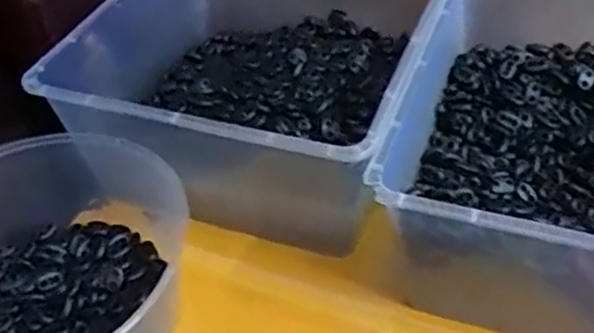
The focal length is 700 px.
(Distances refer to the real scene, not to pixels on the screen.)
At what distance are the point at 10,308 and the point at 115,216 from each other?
12.3 centimetres

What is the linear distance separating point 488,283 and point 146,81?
1.251 ft

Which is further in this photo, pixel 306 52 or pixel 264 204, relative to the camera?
pixel 306 52

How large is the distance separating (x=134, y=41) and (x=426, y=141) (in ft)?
1.005

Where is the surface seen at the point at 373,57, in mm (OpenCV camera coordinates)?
(76, -108, 690)

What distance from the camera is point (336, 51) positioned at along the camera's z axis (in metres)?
0.704

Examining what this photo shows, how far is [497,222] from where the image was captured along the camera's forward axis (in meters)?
0.422

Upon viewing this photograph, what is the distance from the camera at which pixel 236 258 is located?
1.873ft

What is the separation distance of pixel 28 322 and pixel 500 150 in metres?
0.399

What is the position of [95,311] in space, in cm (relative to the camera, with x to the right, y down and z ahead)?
(-15.8, 11.4, 54.9)

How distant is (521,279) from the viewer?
1.953ft

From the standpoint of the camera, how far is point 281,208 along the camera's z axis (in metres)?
0.640

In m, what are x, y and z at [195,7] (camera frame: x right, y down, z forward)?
(-0.110, -0.172, 0.749)

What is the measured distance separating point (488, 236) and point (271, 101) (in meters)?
0.269

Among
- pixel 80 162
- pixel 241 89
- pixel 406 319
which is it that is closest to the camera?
pixel 406 319

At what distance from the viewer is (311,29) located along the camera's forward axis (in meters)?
0.743

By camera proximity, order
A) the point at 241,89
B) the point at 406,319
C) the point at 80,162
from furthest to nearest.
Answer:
the point at 241,89, the point at 80,162, the point at 406,319

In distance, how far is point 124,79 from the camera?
0.673 m

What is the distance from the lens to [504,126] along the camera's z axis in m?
0.594

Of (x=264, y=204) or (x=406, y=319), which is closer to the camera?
(x=406, y=319)

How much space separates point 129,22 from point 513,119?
36.9 cm

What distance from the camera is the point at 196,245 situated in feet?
1.866
